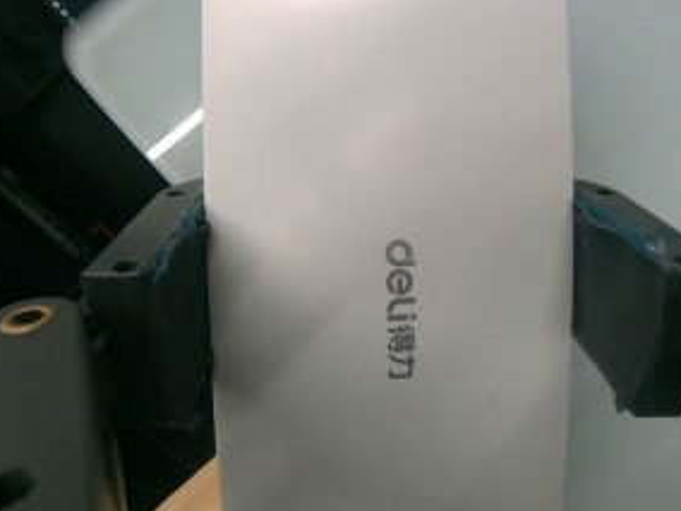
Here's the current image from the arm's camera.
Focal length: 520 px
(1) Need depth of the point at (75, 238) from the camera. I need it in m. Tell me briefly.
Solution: 1.64 meters.
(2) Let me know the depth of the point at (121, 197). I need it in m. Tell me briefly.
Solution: Around 1.65 meters.
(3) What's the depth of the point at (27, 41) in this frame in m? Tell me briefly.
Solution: I'd say 1.52 meters.
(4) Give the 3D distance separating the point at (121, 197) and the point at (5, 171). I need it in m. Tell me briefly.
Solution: ~0.32 meters
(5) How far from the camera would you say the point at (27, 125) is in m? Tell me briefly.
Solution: It's roughly 1.53 meters from the lens.
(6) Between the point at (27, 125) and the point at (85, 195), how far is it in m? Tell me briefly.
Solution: Close to 0.25 meters.
